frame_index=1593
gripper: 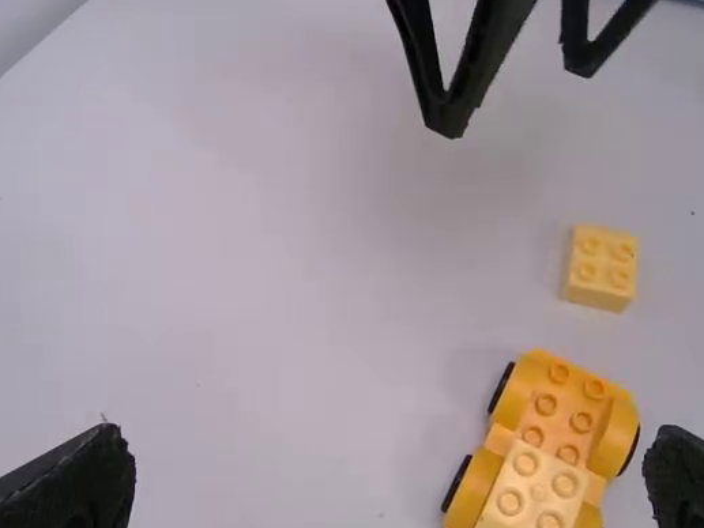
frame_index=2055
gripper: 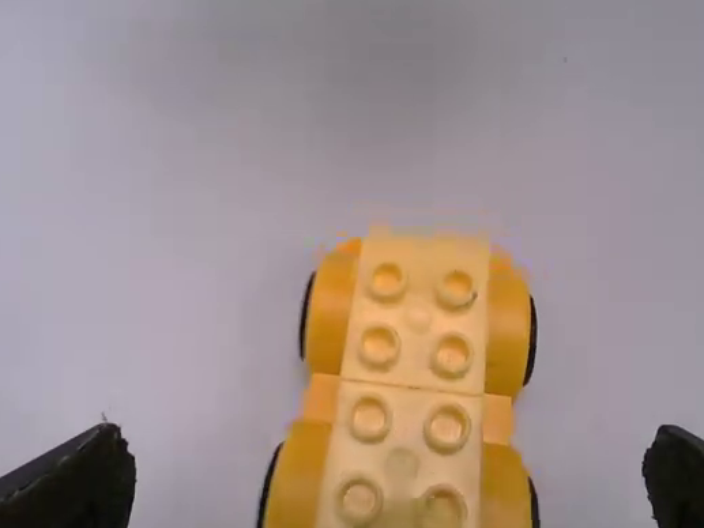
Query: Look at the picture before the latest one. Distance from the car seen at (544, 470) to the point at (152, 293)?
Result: Estimated: 22 cm.
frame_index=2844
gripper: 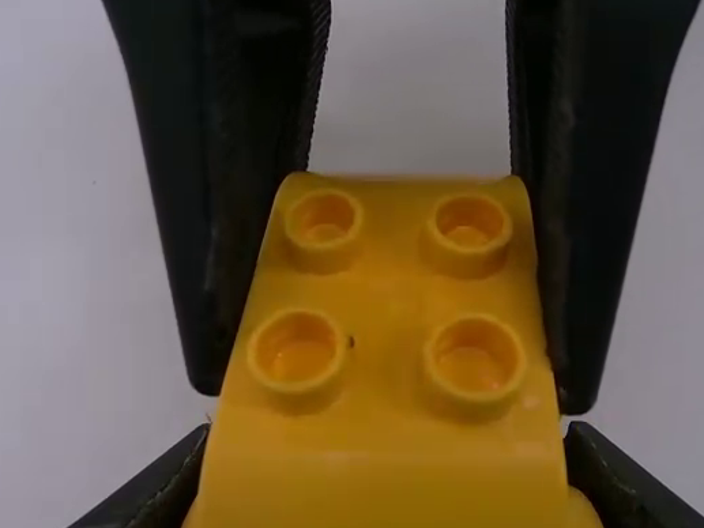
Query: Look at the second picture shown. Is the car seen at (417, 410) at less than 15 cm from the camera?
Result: Yes
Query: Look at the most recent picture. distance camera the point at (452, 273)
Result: Maybe 7 cm.
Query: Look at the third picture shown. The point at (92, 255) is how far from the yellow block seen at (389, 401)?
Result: About 12 cm, straight-line.
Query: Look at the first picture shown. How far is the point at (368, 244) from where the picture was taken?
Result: Its depth is about 31 cm.
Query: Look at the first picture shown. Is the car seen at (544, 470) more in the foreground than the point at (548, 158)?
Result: Yes
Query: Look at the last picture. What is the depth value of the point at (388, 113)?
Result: 18 cm or so.
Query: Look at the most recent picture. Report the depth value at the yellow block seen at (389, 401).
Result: Roughly 6 cm.
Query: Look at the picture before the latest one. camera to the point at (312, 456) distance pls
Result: I'd estimate 12 cm.
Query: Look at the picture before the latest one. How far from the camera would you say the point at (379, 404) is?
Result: I'd say 12 cm.
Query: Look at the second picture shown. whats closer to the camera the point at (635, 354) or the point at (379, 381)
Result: It looks like the point at (379, 381) is nearer.
